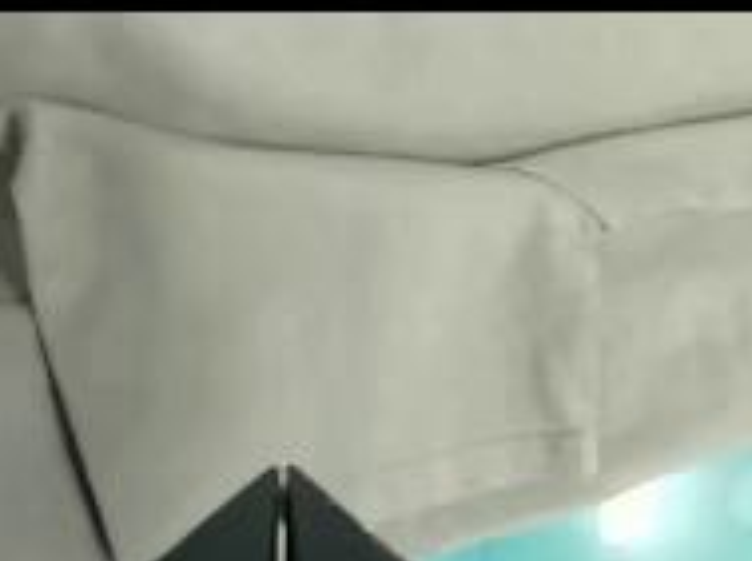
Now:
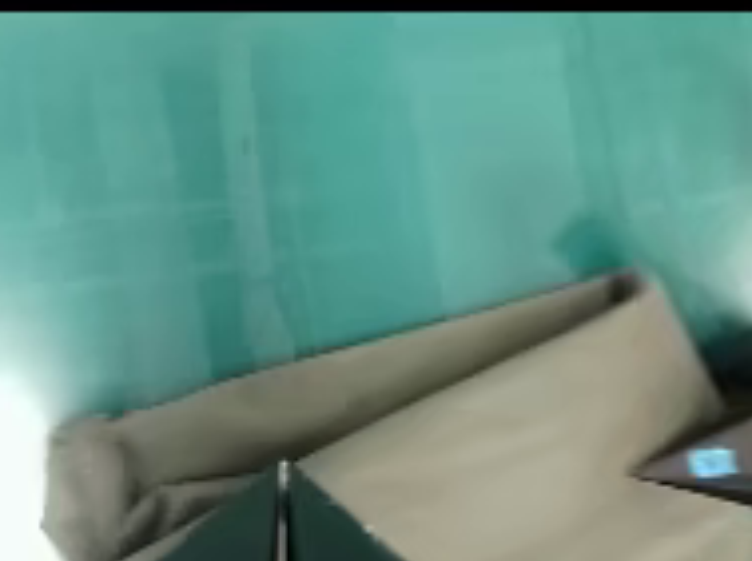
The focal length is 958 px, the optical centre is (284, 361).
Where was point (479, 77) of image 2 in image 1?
out of view
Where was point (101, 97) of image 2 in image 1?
out of view
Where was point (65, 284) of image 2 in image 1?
out of view
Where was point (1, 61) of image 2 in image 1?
out of view
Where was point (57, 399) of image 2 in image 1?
out of view
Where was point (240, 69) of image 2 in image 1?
out of view
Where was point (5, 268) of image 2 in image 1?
out of view
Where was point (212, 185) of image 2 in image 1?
out of view
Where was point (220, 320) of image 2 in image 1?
out of view
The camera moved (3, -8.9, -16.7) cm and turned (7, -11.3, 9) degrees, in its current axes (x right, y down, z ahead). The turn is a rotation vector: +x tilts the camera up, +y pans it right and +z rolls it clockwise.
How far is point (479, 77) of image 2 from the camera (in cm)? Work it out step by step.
Match in image 1: out of view, so can't triangulate
Depth by eye ≈ 54.1 cm
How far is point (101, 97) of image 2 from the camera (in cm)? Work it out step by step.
Match in image 1: out of view, so can't triangulate
Depth by eye ≈ 50.6 cm
